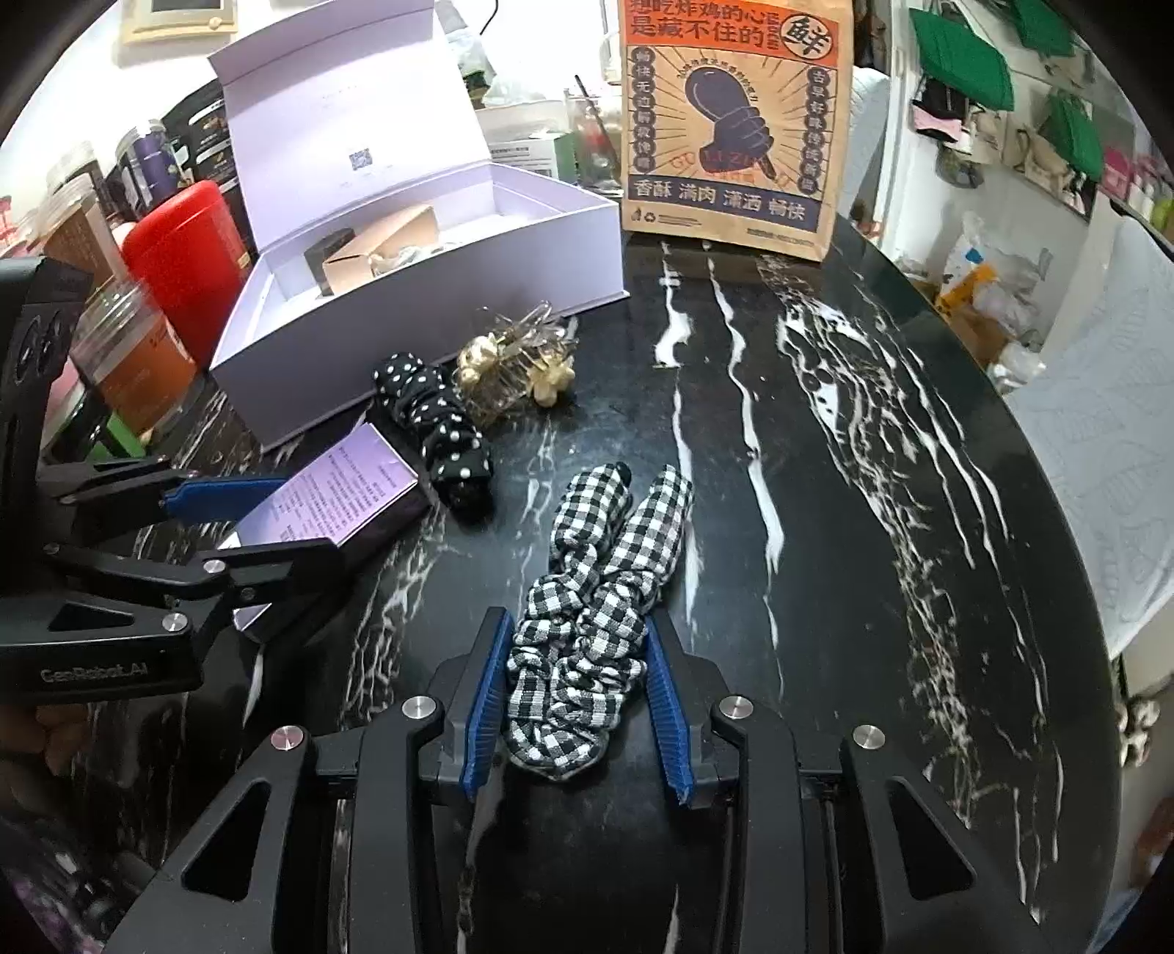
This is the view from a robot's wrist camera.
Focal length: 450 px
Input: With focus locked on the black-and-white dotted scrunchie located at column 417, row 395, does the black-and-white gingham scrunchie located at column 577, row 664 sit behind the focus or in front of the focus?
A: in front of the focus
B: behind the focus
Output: A
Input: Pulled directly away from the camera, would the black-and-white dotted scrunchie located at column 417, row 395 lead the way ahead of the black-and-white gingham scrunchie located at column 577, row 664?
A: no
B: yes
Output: B
